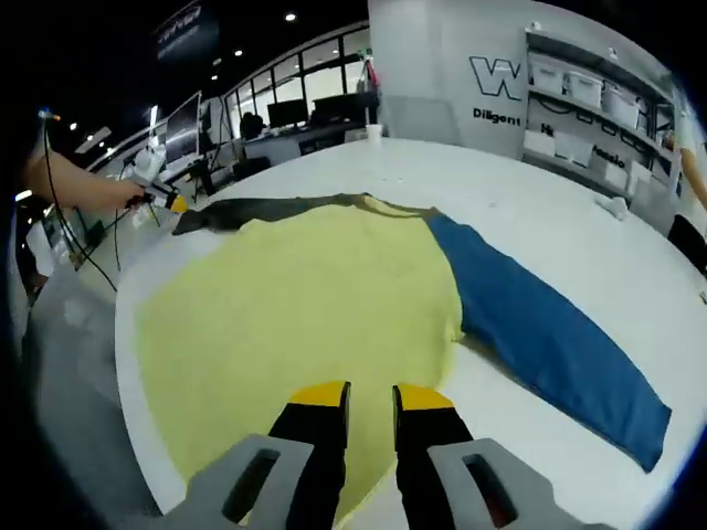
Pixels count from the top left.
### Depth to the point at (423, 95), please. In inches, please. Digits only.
72.4

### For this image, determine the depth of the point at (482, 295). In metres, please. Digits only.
0.198

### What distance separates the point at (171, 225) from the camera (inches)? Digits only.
17.7

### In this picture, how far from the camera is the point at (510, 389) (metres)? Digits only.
0.132

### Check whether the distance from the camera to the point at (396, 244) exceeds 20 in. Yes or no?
No.

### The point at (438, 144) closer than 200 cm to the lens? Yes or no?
Yes.

